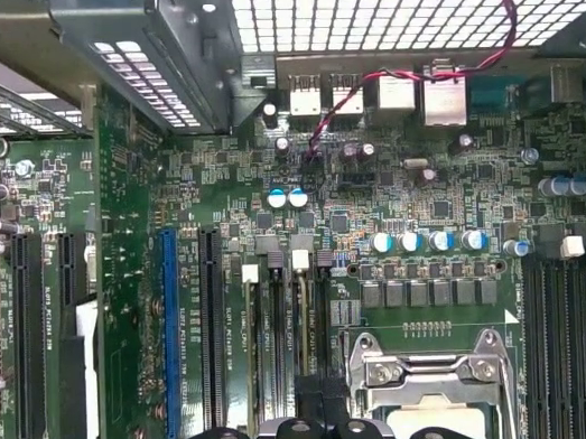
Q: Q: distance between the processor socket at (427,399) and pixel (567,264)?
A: 9 centimeters
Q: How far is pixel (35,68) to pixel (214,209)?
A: 10 centimeters
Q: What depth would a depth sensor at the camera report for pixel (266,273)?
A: 20 centimeters
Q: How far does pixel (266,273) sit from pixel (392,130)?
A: 9 centimeters
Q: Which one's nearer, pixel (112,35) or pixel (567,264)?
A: pixel (112,35)
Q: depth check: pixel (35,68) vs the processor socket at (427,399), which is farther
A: the processor socket at (427,399)
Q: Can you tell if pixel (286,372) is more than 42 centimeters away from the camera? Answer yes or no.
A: no
